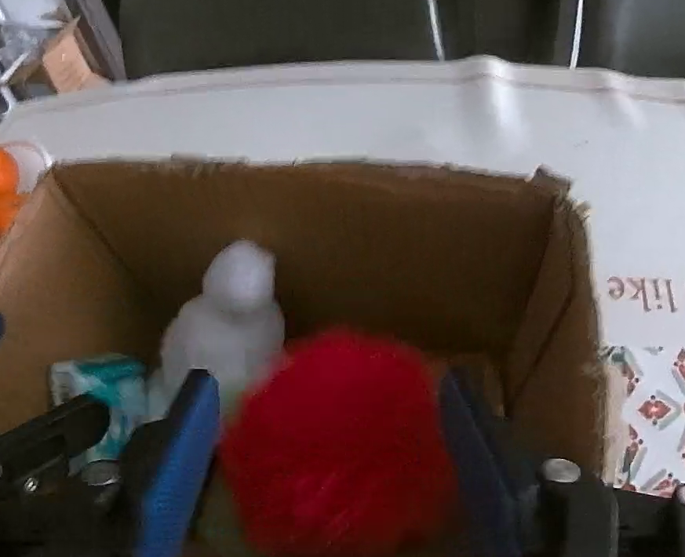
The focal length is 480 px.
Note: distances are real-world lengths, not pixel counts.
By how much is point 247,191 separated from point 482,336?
137 mm

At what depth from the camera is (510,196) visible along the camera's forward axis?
159mm

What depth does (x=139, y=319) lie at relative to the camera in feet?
0.947

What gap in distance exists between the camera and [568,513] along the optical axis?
0.220ft

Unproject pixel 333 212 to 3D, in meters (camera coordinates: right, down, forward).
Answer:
(-0.004, -0.025, 0.186)

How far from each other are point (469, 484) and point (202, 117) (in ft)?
1.452

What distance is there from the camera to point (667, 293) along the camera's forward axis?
27.7cm

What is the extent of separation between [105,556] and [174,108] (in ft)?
1.602

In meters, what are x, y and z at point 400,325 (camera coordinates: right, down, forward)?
(0.030, 0.024, 0.246)

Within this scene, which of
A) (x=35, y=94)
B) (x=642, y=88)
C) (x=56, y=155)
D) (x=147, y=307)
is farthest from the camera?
(x=35, y=94)

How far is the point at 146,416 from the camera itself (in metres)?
0.247

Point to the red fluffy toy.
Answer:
(337, 442)

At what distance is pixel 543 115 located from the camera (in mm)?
382

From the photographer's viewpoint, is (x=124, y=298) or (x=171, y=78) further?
(x=171, y=78)

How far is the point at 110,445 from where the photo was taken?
22.4cm

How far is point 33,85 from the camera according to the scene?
1.313 m

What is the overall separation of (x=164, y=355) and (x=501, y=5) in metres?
1.512

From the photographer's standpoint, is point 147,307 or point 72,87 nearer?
point 147,307
